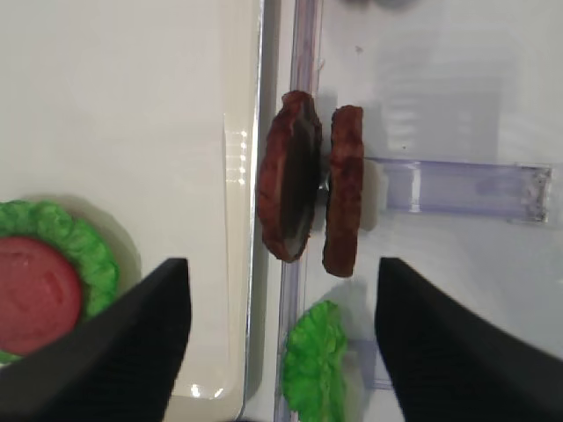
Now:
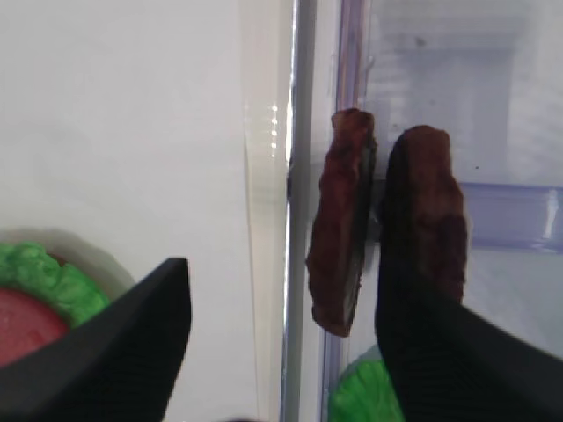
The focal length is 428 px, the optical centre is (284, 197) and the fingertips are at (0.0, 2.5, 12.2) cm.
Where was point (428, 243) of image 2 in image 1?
[337, 175]
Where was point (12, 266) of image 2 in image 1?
[34, 221]
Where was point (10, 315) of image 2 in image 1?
[30, 259]
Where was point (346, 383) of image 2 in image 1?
[301, 323]
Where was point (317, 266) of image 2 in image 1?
[262, 194]
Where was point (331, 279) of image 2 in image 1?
[270, 201]
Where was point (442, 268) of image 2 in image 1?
[344, 192]
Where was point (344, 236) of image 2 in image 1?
[279, 170]
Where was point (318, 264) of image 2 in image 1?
[263, 192]
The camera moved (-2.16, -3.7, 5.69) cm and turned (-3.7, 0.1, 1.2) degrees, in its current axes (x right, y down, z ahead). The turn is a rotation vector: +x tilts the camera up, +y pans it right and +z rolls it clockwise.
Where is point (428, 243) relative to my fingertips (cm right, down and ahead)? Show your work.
In image 1: (337, 175)
Lens distortion: small
Without the rotation = (337, 175) rotated by (3.7, -0.1, -1.2) degrees = (336, 146)
Shift in y = 146 − 243 = -97 px
Pixels from centre = 146 − 197 = -51 px
Depth = (focal length × move down − pixels from centre × move ahead) / shift = (428 × (-3.7) − (-51) × 5.69) / (-97) = (-1583.6 − (-290.19)) / (-97) = -1293.41 / (-97) = 13.3 cm
Right of the camera = (x − centre x) × depth / focal length = (428 − 284) × 13.3 / 428 = 4.5 cm
Down from the camera = (y − centre y) × depth / focal length = (243 − 197) × 13.3 / 428 = 1.4 cm
Offset = (right, down, depth) − fingertips = (4.5, 1.4, 13.3) − (0.0, 2.5, 12.2) = (4.5, -1.1, 1.1) cm
Between the fingers? maybe
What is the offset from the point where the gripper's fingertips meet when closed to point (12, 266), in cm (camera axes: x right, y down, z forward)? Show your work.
In image 1: (34, 221)
Lens distortion: small
Without the rotation = (34, 221) rotated by (3.7, -0.1, -1.2) degrees = (34, 199)
Shift in y = 199 − 266 = -67 px
Pixels from centre = 199 − 197 = 2 px
Depth = (focal length × move down − pixels from centre × move ahead) / shift = (428 × (-3.7) − 2 × 5.69) / (-67) = (-1583.6 − 11.38) / (-67) = -1594.98 / (-67) = 23.8 cm
Right of the camera ≈ -14.9 cm
Down from the camera ≈ 3.8 cm
Offset = (right, down, depth) − fingertips = (-14.9, 3.8, 23.8) − (0.0, 2.5, 12.2) = (-14.9, 1.3, 11.6) cm
Between the fingers? no
